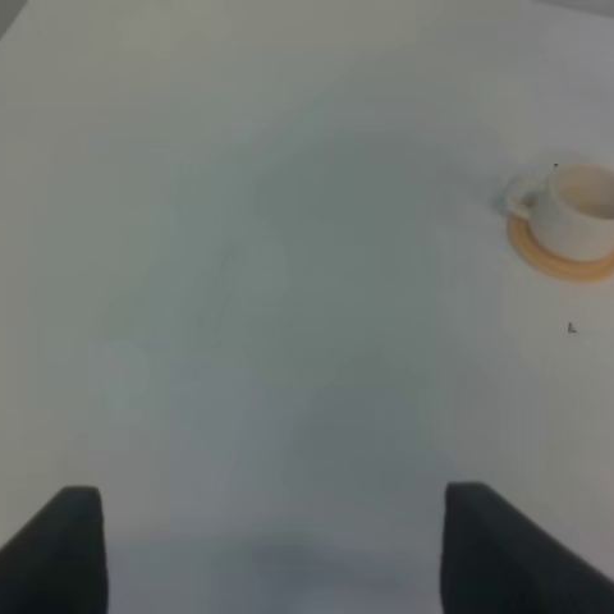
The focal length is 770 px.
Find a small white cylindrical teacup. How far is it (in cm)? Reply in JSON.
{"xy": [580, 210], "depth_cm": 48.7}
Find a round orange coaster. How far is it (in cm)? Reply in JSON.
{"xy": [591, 271], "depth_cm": 47.8}
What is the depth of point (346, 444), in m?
0.400
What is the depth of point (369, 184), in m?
0.522
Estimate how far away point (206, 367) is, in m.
0.426
